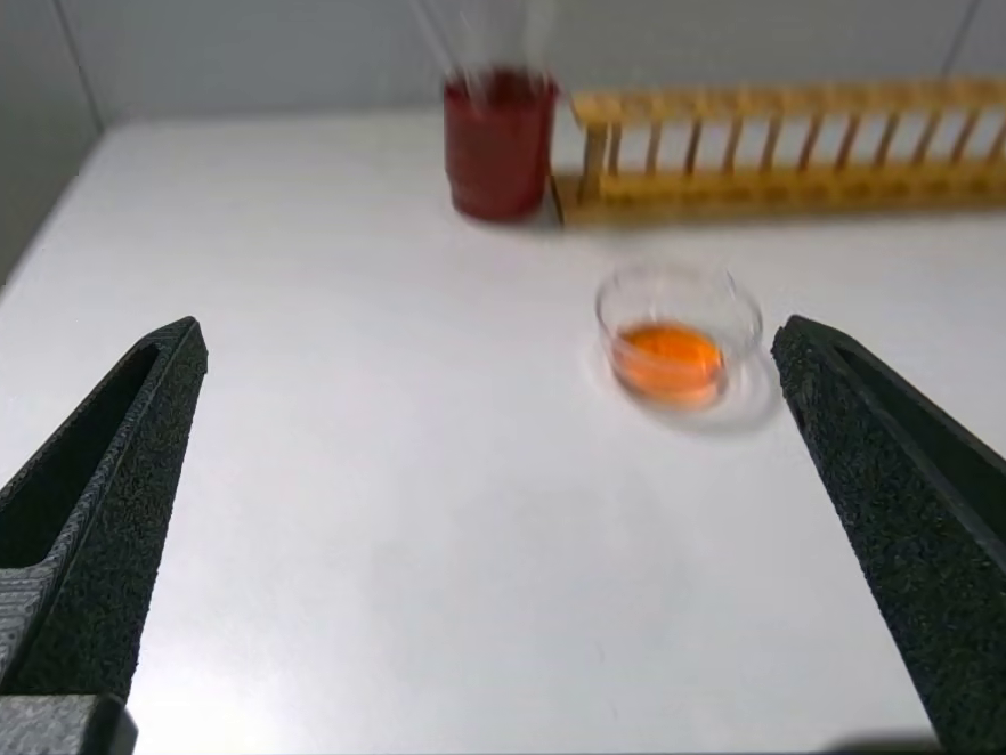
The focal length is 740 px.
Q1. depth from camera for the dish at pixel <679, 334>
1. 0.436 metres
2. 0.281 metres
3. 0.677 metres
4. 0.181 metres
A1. 1.

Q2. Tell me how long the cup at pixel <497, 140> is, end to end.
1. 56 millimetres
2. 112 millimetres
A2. 2.

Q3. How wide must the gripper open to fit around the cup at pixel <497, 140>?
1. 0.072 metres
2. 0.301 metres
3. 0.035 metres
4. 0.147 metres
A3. 1.

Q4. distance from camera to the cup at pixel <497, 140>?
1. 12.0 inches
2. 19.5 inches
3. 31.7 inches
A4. 2.

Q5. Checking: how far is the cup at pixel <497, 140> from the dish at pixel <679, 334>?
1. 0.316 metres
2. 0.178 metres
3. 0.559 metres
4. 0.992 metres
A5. 2.

